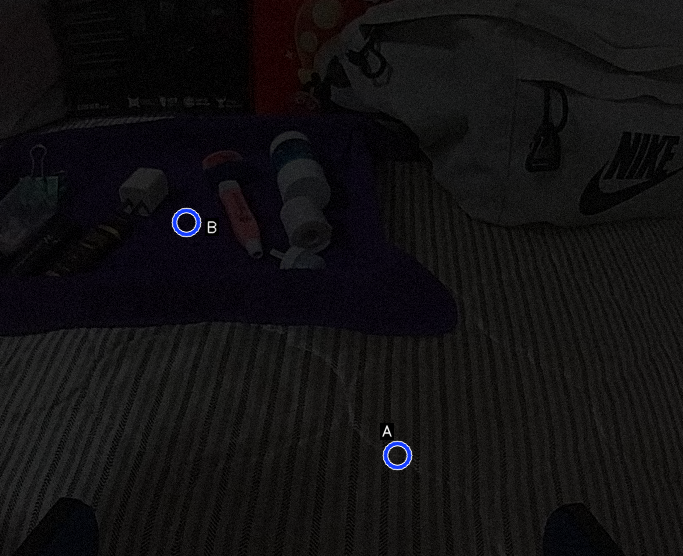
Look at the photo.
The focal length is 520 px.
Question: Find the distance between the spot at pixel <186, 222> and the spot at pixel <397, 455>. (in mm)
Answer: 233 millimeters.

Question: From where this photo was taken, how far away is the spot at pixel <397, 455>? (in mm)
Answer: 258 millimeters.

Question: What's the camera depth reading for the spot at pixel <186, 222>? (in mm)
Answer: 381 millimeters.

